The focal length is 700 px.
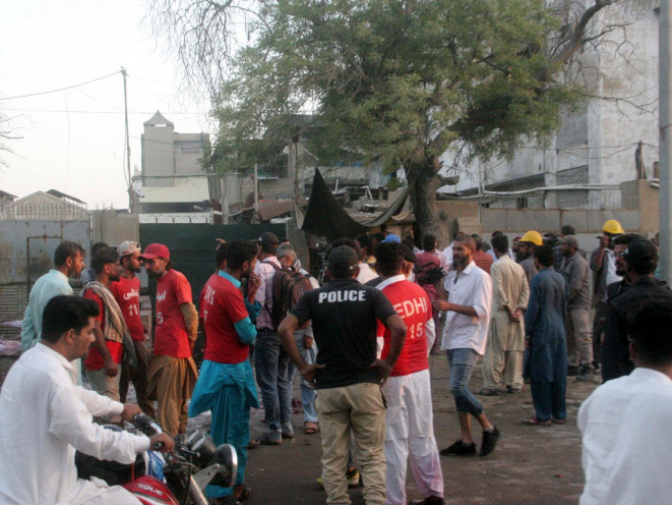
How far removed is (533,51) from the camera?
15040mm

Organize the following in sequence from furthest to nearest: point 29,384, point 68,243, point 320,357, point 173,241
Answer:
point 173,241 > point 68,243 > point 320,357 > point 29,384

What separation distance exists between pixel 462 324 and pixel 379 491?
2.27 metres

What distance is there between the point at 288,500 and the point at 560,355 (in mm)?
3346

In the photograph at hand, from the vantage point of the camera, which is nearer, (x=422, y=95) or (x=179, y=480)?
(x=179, y=480)

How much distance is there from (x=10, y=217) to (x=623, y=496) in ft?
45.3

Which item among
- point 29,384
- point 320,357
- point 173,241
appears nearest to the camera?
point 29,384

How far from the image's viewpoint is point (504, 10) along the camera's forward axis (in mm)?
13514

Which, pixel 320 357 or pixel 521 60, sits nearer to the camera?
pixel 320 357

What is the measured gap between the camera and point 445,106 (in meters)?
13.4

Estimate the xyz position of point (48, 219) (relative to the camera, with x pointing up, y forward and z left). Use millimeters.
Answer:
(580, 12284, 5044)

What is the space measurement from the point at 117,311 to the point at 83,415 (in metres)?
3.30

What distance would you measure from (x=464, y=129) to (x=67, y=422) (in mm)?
13072

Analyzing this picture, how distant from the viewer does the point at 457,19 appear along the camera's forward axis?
13.5 metres

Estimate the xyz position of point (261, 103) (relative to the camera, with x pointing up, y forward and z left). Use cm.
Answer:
(291, 1370, 145)

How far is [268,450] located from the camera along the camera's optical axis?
674 centimetres

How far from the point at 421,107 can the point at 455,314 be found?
772 centimetres

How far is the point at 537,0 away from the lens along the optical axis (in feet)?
47.1

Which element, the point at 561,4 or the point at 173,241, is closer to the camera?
the point at 173,241

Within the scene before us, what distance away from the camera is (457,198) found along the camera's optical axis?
21.0 m

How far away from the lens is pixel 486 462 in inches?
243

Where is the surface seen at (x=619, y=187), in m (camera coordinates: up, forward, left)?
(1.76, 19.10, -7.72)

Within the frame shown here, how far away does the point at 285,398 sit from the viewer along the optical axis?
717 centimetres
